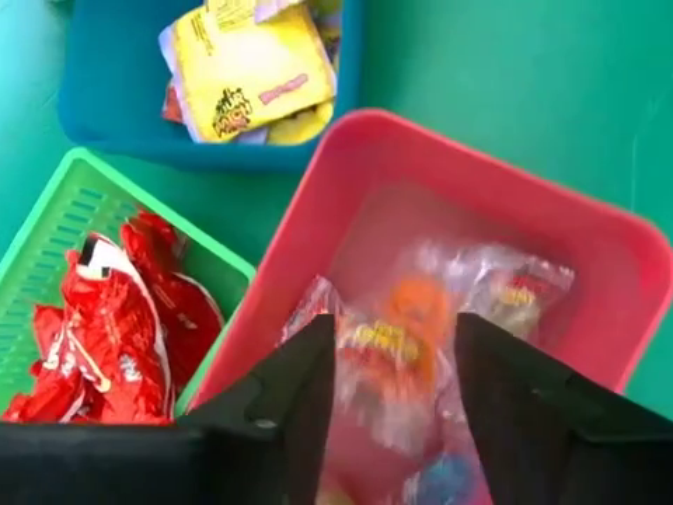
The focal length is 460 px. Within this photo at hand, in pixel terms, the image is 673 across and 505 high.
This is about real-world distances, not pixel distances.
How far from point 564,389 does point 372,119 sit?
0.122m

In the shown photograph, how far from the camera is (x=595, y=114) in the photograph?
213 mm

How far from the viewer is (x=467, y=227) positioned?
0.685 feet

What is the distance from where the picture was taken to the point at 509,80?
0.223 meters

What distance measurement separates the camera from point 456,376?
203mm

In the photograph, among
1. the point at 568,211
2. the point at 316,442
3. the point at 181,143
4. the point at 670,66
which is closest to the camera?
the point at 316,442

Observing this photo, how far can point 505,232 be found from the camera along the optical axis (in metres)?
0.201

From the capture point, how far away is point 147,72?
0.241 m

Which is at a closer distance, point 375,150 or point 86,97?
point 375,150

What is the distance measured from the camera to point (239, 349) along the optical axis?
0.599 feet

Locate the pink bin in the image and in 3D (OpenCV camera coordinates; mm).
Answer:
[614, 253], at (99, 0, 160)

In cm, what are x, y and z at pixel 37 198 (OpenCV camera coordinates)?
(-18.4, -3.3, 27.7)

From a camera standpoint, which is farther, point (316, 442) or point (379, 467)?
point (379, 467)

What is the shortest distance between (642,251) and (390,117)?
3.75 inches

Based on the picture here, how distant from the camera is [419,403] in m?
0.209

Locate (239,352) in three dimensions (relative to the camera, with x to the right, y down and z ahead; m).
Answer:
(-0.040, 0.041, 0.184)

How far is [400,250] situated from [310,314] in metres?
0.052

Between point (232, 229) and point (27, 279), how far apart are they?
99 mm
